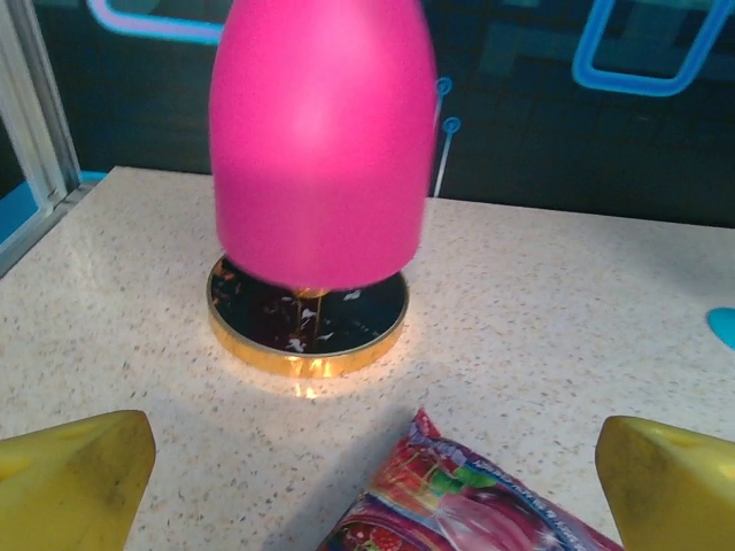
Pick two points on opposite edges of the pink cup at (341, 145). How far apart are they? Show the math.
True size ~ 7.7 cm
Endpoints: (210, 145), (433, 145)
Size in the image = 433 - 210 = 223 px
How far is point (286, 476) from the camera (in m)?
0.248
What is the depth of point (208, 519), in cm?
22.5
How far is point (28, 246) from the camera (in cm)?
38.8
